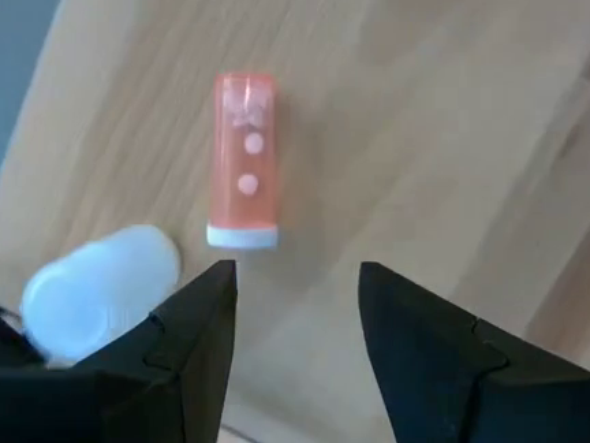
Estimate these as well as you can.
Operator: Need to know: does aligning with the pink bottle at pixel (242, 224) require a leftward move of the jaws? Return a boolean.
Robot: true
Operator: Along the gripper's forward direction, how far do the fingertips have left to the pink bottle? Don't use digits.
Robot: seven centimetres
